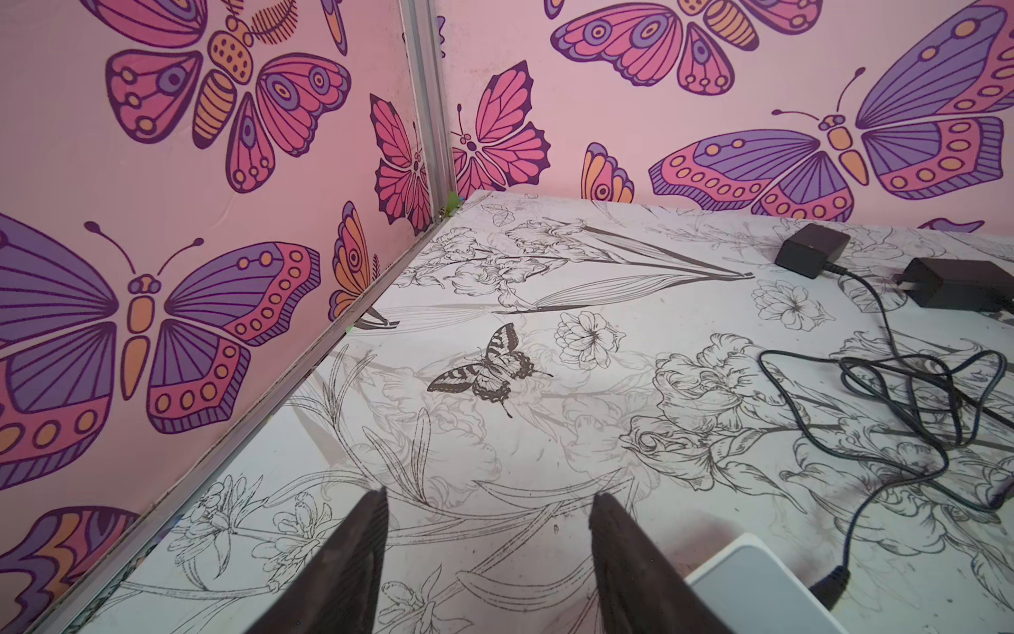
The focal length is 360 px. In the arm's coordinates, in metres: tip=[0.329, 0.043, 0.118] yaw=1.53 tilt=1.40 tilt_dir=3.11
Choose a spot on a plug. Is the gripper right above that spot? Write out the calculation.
Plug: pixel (815, 245)
Where the gripper would land: below the picture
Error right in the picture ~ 0.295 m
Error up in the picture ~ 0.239 m
Picture right, in the arm's axes = (cos(yaw), sin(yaw)) = (cos(1.53), sin(1.53)) = (0.041, 0.999)
Picture up, in the arm's axes = (-sin(yaw), cos(yaw)) = (-0.999, 0.041)
Move = error right * picture right + error up * picture up = 0.295 * (0.041, 0.999) + 0.239 * (-0.999, 0.041) = (-0.227, 0.305) m
New position = tip + move = (0.329, 0.043) + (-0.227, 0.305) = (0.102, 0.348) m
Length of the move = sqrt((-0.227)**2 + 0.305**2) = 0.380 m
Lined up (within 0.02 m)? 0.380 >= 0.02, so no
